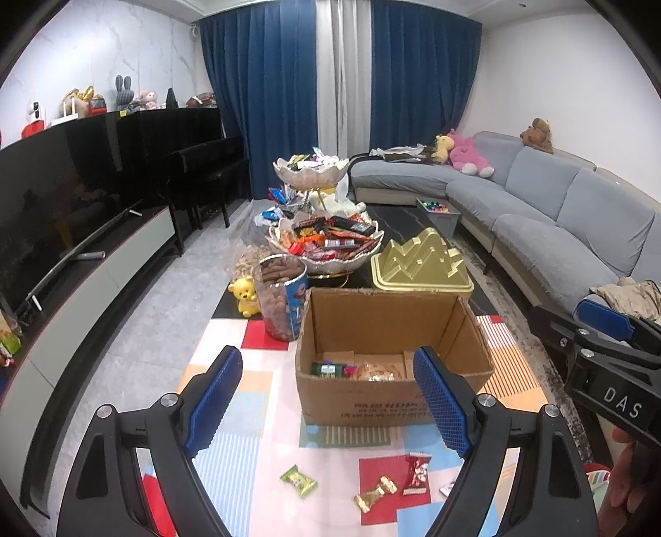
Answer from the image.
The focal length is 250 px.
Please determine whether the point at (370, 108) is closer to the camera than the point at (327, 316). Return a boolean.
False
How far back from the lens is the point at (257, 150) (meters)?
2.27 metres
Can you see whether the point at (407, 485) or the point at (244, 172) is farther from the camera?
The point at (244, 172)
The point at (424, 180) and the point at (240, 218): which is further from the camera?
The point at (424, 180)
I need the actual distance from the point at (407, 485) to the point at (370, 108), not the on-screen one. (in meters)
2.78 metres
